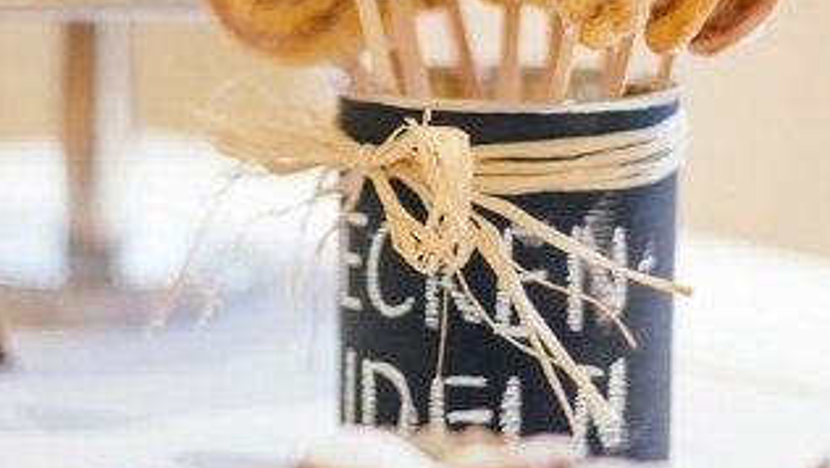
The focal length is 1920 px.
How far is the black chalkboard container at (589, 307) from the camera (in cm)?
78.2
